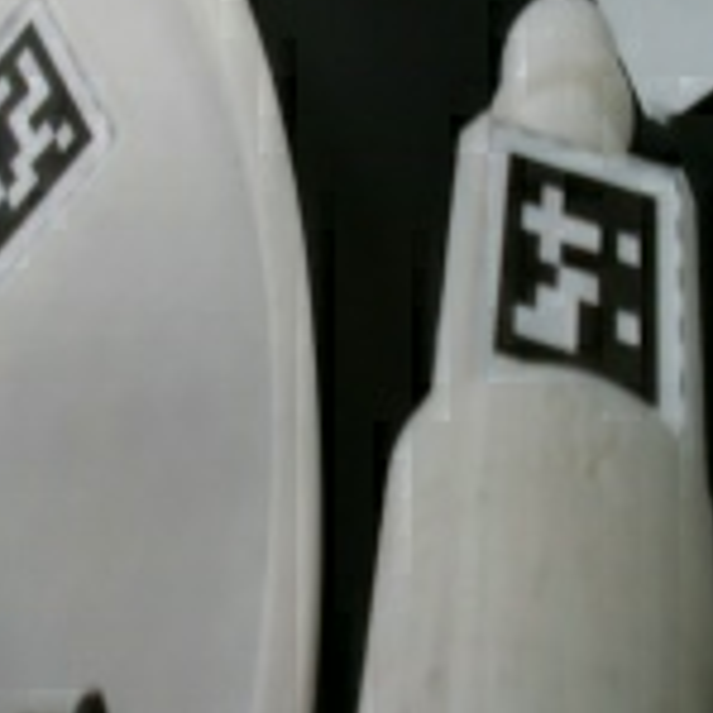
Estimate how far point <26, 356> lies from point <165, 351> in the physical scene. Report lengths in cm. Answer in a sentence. Between point <165, 351> and point <26, 356>, the distance is 2 centimeters.
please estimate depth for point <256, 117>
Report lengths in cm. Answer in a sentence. In this image, the depth of point <256, 117> is roughly 12 centimeters.
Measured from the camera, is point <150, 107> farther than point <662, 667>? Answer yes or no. Yes.
